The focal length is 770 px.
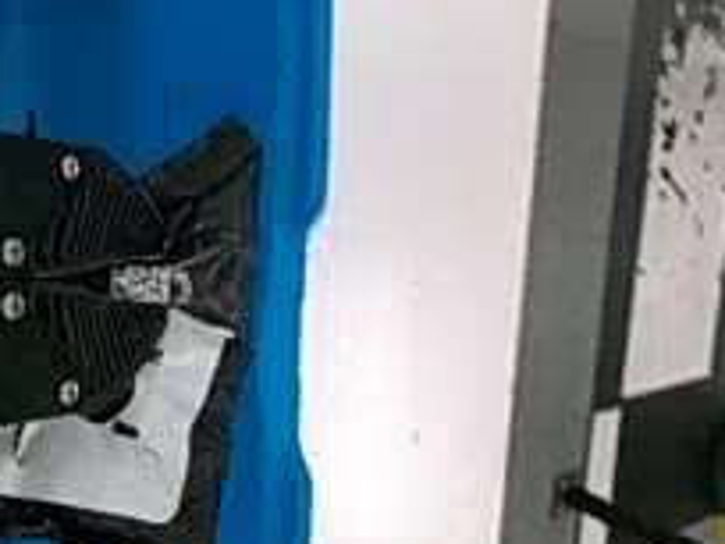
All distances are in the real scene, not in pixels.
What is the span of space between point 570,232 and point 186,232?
1.47m

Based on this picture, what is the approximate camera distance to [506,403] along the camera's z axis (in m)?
0.41

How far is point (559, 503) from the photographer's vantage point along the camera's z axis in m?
1.75

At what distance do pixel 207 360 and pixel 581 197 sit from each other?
1.49 metres

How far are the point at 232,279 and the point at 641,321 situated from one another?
1748mm

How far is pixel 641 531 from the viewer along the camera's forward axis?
157.4 centimetres

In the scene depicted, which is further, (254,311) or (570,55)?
(570,55)

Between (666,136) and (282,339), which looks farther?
(666,136)

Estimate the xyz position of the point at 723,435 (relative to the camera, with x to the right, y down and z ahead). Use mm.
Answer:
(1046, 474, 2159)

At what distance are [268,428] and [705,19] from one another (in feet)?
6.07

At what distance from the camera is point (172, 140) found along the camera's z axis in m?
0.26

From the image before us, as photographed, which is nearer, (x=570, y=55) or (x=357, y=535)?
(x=357, y=535)

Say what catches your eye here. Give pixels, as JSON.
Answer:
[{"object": "packet", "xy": [200, 456]}]

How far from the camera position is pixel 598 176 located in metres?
1.63

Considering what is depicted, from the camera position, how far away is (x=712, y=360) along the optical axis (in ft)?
6.78

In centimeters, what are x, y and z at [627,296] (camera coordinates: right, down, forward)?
(62.2, 5.9, 176.8)

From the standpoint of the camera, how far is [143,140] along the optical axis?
0.26 meters

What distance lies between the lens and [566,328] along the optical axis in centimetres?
165.6
